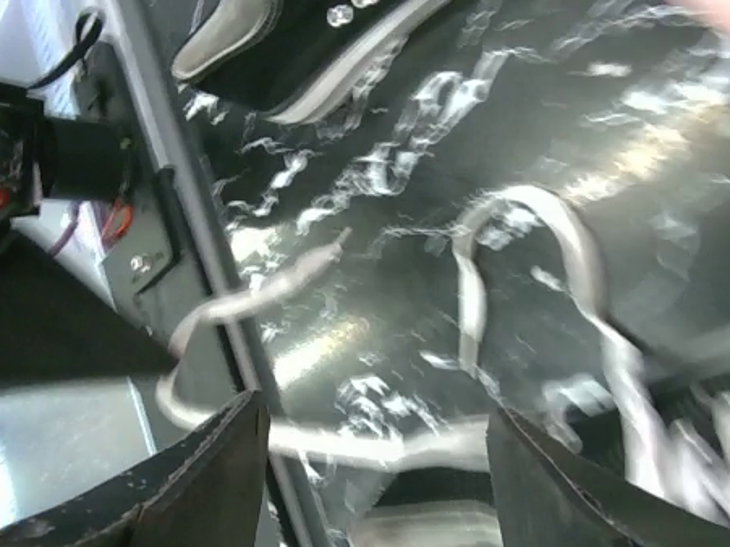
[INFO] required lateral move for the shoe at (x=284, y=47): left
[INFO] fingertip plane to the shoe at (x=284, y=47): 234 millimeters
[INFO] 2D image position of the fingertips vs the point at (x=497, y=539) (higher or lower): higher
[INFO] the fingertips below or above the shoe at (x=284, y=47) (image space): below
